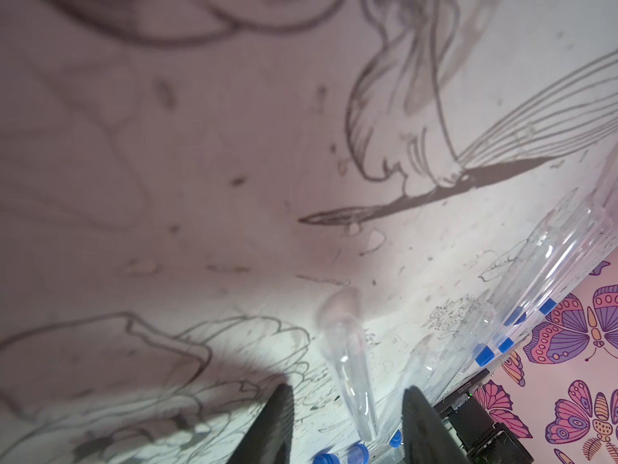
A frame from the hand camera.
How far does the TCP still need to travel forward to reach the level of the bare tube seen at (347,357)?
1.2 centimeters.
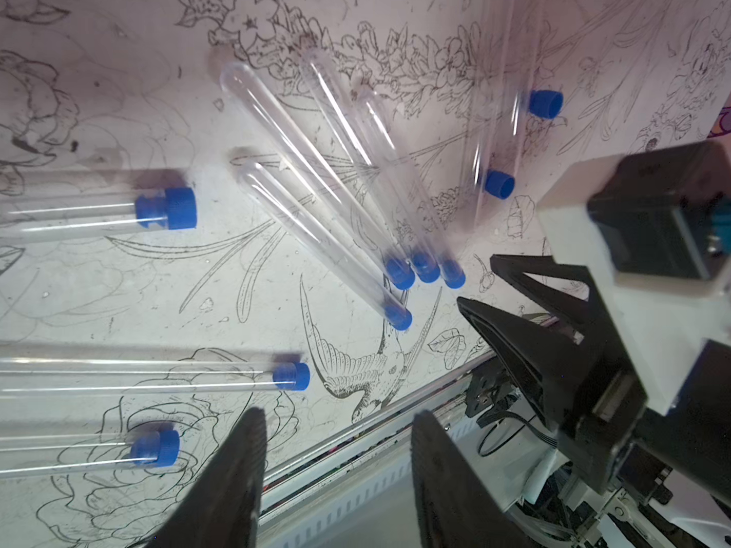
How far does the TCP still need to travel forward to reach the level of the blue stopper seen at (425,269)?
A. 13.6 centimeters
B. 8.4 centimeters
A. 13.6 centimeters
